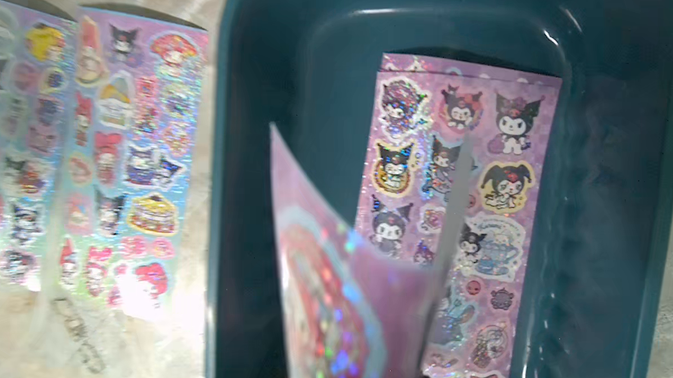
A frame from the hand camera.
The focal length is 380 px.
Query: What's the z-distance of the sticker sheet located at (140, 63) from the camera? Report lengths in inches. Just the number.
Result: 8.9
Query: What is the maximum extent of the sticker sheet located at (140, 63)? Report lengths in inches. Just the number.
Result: 6.8
